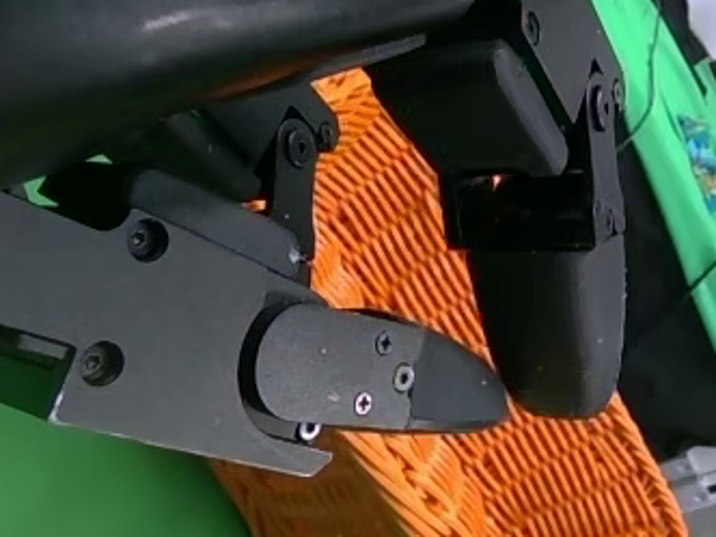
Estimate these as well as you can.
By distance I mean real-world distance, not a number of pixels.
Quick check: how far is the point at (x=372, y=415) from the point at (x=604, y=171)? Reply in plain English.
Looks like 5.4 cm.

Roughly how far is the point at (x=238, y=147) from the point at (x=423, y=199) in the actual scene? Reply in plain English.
Best guess: 26.5 cm.

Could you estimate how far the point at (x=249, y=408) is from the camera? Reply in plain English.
Close to 11.5 cm.

